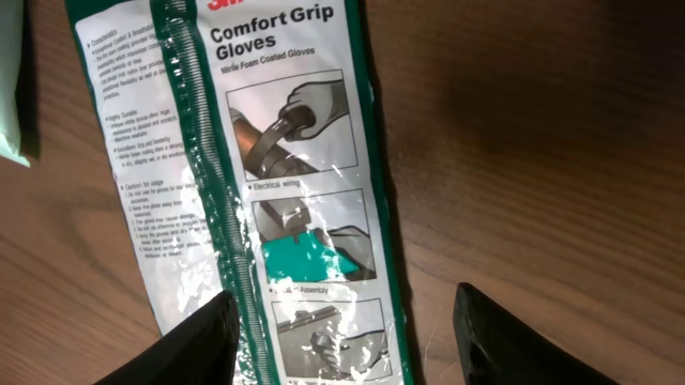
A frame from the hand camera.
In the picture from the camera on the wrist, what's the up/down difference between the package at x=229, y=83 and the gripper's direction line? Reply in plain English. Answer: It's 2.1 inches up.
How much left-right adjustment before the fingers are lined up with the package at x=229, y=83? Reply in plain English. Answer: My estimate is 1.8 inches left.
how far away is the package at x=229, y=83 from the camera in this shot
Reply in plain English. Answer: Depth: 5.6 inches.
